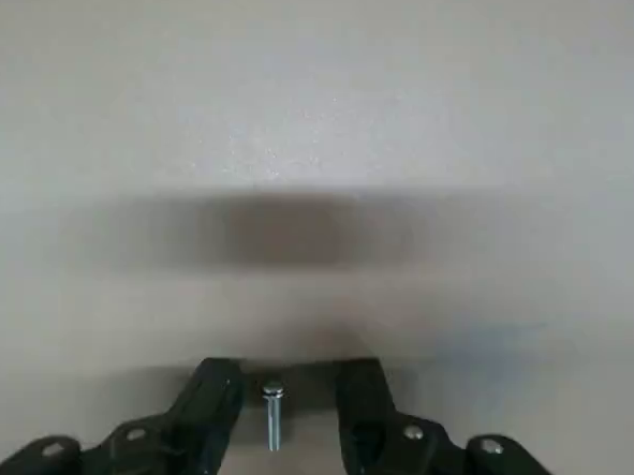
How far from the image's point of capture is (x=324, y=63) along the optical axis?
0.146 meters

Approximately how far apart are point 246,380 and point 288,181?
0.076 m

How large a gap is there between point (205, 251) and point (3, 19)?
101mm

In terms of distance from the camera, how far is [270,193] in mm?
150

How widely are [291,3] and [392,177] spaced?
6.9 centimetres

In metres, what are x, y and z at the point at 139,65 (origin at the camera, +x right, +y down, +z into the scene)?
(-0.062, -0.060, 0.145)

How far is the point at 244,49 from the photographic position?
14.5cm

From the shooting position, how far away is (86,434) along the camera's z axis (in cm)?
15.8

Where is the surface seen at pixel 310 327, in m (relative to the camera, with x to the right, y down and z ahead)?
(-0.002, 0.034, 0.155)

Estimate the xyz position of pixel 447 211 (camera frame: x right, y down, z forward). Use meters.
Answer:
(0.048, -0.009, 0.152)

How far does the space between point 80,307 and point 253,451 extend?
86 mm

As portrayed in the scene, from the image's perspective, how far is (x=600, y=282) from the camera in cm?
15.6

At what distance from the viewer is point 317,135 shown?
0.488 feet

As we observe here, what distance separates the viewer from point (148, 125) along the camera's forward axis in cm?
14.8

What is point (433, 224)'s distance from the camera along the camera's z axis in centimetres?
15.3

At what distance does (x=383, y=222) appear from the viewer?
0.152 m

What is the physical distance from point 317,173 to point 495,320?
87mm

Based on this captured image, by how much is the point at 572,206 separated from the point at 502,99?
0.048 metres
